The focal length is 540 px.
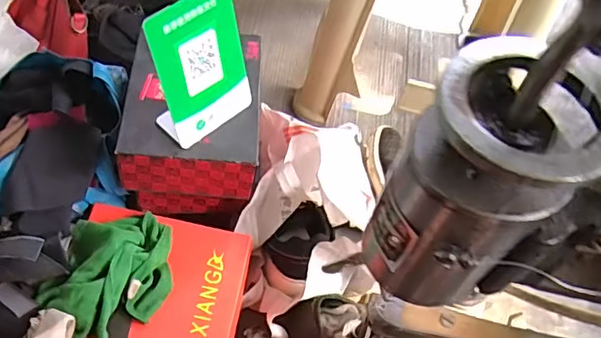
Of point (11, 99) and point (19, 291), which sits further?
point (11, 99)

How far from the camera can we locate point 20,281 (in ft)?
1.919

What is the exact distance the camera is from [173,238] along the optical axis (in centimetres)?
66.0

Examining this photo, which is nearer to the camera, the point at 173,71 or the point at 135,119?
the point at 173,71

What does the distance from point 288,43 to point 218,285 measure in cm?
56.9

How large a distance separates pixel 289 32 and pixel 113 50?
0.355 meters

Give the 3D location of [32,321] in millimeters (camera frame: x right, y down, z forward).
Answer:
(-296, 168, 542)

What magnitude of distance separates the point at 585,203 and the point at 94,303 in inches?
19.77

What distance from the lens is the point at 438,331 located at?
0.329m

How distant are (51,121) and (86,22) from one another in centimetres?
26.5

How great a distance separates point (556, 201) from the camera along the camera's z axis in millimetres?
202

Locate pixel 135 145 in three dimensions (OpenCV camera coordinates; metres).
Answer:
(-0.192, -0.028, 0.606)

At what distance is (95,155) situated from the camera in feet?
2.054

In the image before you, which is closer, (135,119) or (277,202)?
(135,119)

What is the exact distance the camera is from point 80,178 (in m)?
0.626

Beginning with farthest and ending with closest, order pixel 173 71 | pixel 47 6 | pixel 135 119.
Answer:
pixel 47 6 > pixel 135 119 > pixel 173 71

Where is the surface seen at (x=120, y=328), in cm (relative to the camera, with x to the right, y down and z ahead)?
(-21.1, 18.5, 58.7)

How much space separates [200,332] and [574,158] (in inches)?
20.32

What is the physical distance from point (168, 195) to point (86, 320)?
8.06 inches

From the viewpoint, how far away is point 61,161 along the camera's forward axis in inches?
24.43

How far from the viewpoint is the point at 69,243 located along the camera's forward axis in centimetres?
62.2

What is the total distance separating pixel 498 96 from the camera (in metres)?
0.203

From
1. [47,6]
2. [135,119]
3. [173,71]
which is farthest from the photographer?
[47,6]
